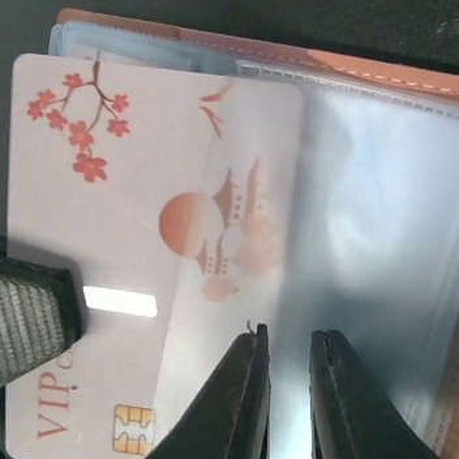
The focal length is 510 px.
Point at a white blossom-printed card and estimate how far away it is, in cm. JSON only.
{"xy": [153, 174], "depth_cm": 9.5}
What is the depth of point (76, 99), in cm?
9.4
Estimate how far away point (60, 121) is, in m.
0.095
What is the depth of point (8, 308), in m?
0.093
